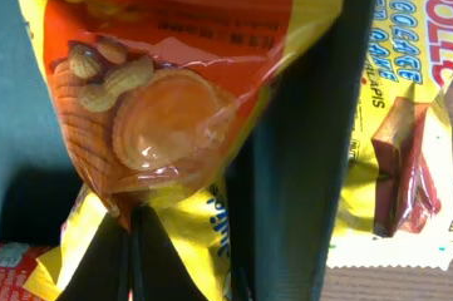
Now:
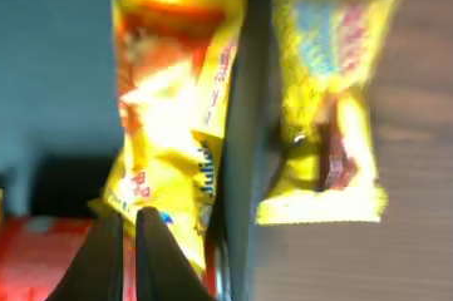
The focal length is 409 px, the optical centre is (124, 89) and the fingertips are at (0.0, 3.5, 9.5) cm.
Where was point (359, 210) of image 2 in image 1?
[433, 257]
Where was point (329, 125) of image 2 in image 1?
[407, 147]
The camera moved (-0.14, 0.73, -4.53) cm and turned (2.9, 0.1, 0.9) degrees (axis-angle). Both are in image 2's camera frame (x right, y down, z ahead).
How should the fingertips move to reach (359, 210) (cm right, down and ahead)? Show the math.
In image 1: (433, 257)
Lens distortion: small
Corrected for the turn = (433, 257) rotated by (-2.9, -0.1, -0.9) degrees = (442, 276)
Shift in x = 442 - 359 = 83 px
Pixels from centre = 442 - 124 = 318 px
Depth = (focal length * move right - pixels from centre * move ahead) / shift = (409 * (-0.14) - 318 * (-4.53)) / 83 = (-57.26 - (-1440.54)) / 83 = 1383.28 / 83 = 16.7 cm
Right of the camera: about 9.8 cm
Down from the camera: about 4.9 cm
Offset = (right, down, depth) - fingertips = (9.8, 4.9, 16.7) - (0.0, 3.5, 9.5) = (9.8, 1.4, 7.2) cm
Between the fingers? no
